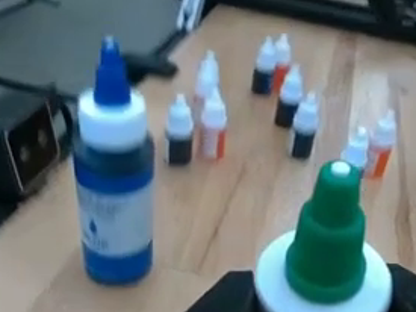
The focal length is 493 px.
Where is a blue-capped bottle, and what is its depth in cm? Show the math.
Position in the image: (116, 185)
Edge pixels: (73, 162), (153, 162)
Span in pixels = 153 - 73 = 80 px
Real span ≈ 3.3 cm
Distance = focal length * real span / span in pixels = 493 * 3.3 / 80 = 20.3 cm
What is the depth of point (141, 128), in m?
0.21
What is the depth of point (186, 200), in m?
0.31
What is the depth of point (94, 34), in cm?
253.4
